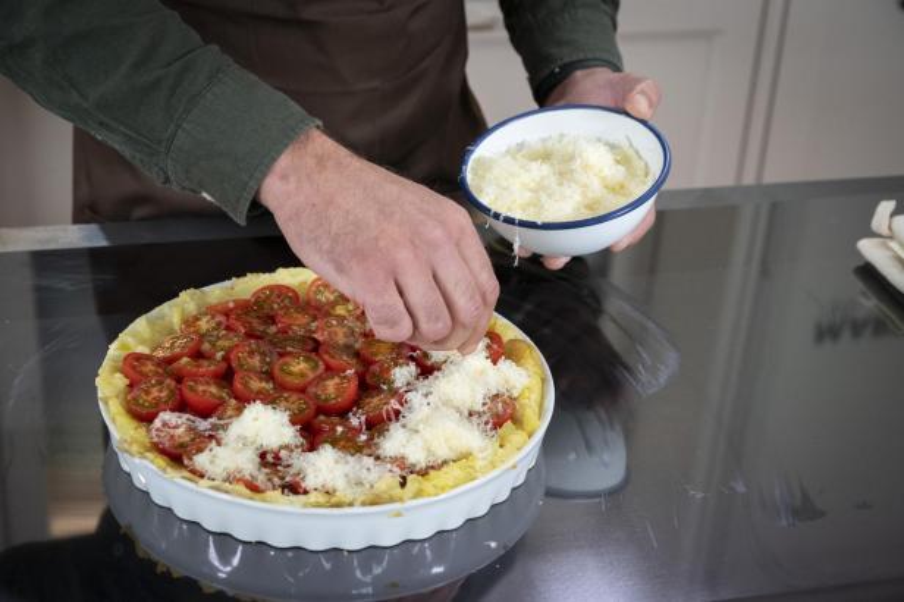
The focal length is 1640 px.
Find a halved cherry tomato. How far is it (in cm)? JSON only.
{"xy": [179, 435], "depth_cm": 96.1}
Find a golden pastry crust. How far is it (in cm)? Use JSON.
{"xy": [379, 492], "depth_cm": 92.4}
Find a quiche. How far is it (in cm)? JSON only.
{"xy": [313, 395], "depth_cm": 101.5}
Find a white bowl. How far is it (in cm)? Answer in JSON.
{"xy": [577, 125], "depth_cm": 118.6}
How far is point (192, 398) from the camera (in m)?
0.998
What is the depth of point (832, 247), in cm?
129.2
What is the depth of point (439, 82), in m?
1.319
